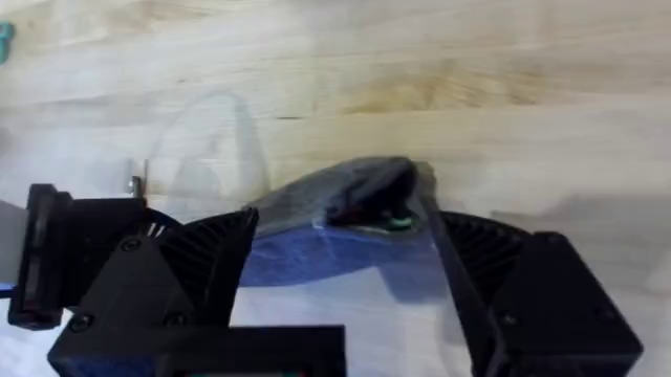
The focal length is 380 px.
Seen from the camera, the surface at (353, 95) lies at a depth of thirty-eight centimetres.
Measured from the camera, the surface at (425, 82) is thirty-five centimetres away.
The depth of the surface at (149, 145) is fifty centimetres.
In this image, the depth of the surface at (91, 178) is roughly fifty-four centimetres.
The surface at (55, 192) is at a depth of twenty-nine centimetres.
